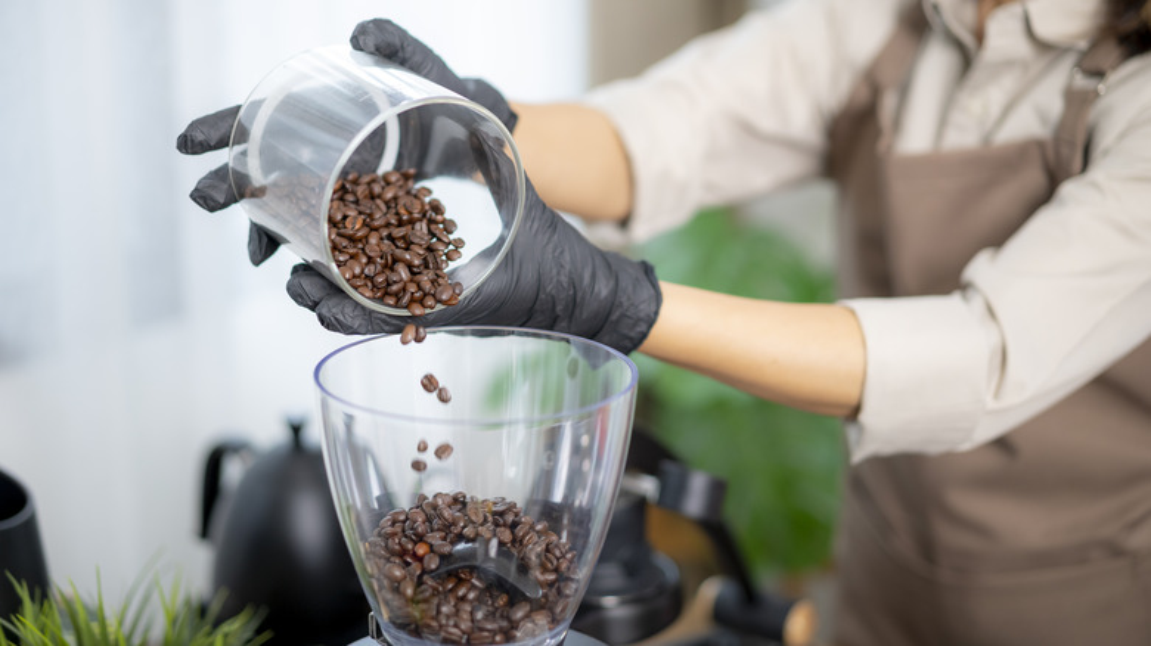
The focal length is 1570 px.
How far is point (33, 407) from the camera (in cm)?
121.3
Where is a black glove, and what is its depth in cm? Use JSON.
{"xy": [521, 289], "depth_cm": 81.3}
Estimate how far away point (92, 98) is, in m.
1.184
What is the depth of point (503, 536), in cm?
71.5
